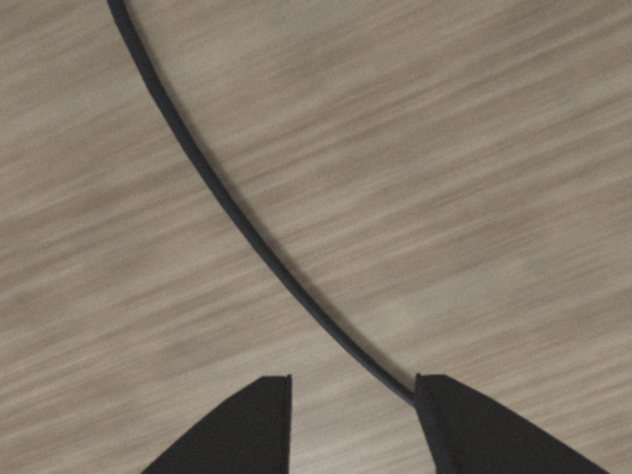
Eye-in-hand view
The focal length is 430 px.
What 3D move, in the hand's own frame, puts the fingertips on the point at (187, 22)?
Left by 2.2 inches, up by 3.5 inches, forward by 4.4 inches.
What 3D move, in the hand's own frame, puts the fingertips on the point at (288, 41)?
Left by 0.6 inches, up by 3.2 inches, forward by 4.4 inches.
